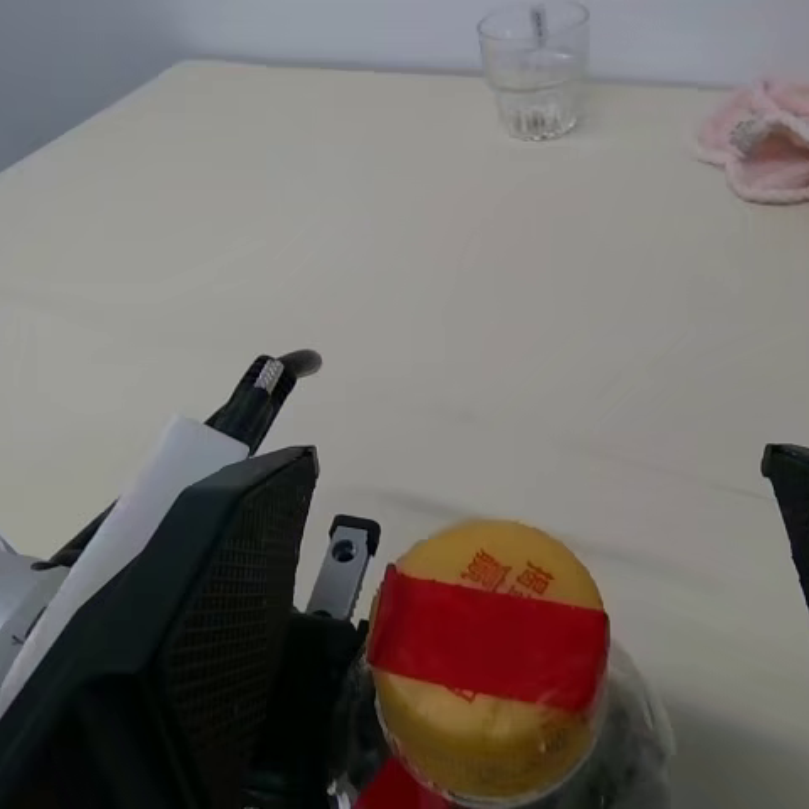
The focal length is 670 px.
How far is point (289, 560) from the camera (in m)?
0.088
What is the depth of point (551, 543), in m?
0.100
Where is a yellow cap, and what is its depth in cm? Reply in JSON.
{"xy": [479, 745], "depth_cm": 8.3}
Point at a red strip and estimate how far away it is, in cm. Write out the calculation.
Position in the image: (513, 648)
Endpoints: (376, 617), (603, 665)
Apparent span = sqrt((603 - 376)**2 + (665 - 617)**2) = 232 px
Real span ~ 3.2 cm
Distance = focal length * real span / apparent span = 670 * 3.2 / 232 = 9.2 cm
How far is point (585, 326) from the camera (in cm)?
36.7
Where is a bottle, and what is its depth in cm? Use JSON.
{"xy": [427, 742], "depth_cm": 8.6}
